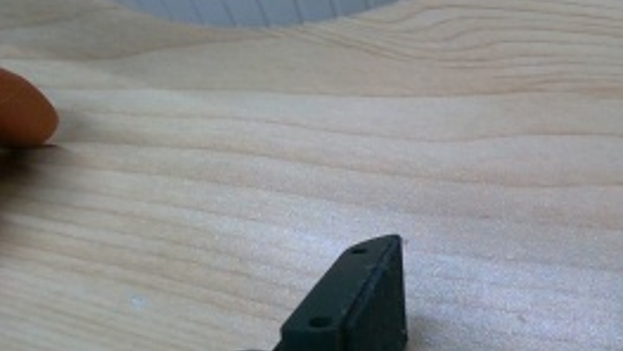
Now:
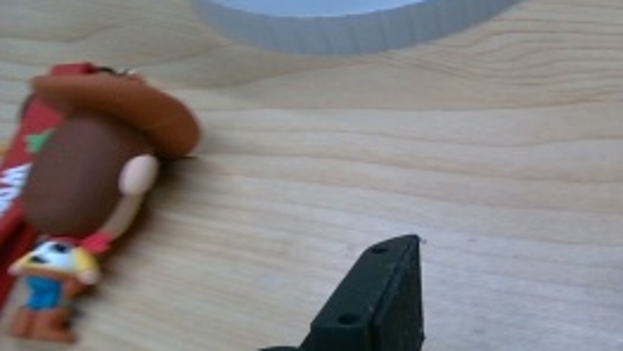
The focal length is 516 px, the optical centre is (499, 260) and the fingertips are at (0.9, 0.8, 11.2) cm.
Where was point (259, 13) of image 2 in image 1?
out of view
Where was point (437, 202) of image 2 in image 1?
[352, 207]
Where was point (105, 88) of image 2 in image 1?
out of view
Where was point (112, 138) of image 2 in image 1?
out of view
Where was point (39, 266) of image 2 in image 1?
out of view
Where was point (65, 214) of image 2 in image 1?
out of view
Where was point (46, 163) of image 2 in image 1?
out of view
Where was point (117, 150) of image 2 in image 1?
out of view
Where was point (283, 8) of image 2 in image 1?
out of view
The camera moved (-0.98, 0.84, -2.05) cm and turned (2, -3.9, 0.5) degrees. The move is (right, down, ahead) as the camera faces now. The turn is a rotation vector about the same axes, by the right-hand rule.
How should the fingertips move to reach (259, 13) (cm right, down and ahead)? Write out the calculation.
In image 1: out of view, so can't triangulate
Depth: about 17.6 cm
Right of the camera = (x - centre x) * depth / focal length = (259 - 499) * 17.6 / 516 = -8.2 cm
Down from the camera = (y - centre y) * depth / focal length = (13 - 260) * 17.6 / 516 = -8.4 cm
Offset = (right, down, depth) - fingertips = (-8.2, -8.4, 17.6) - (0.9, 0.8, 11.2) = (-9.1, -9.2, 6.4) cm
Between the fingers? no
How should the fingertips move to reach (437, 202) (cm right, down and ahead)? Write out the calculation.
In image 1: (352, 207)
Lens distortion: small
Corrected for the turn = (352, 207) rotated by (-2, 3.9, -0.5) degrees = (389, 227)
Disparity in x = 389 - 437 = -48 px
Pixels from centre = 389 - 499 = -110 px
Depth = (focal length * move right - pixels from centre * move ahead) / disparity = (516 * (-0.98) - (-110) * (-2.05)) / (-48) = (-505.68 - 225.5) / (-48) = -731.18 / (-48) = 15.2 cm
Right of the camera = (x - centre x) * depth / focal length = (437 - 499) * 15.2 / 516 = -1.8 cm
Down from the camera = (y - centre y) * depth / focal length = (202 - 260) * 15.2 / 516 = -1.7 cm
Offset = (right, down, depth) - fingertips = (-1.8, -1.7, 15.2) - (0.9, 0.8, 11.2) = (-2.7, -2.5, 4.0) cm
Between the fingers? no
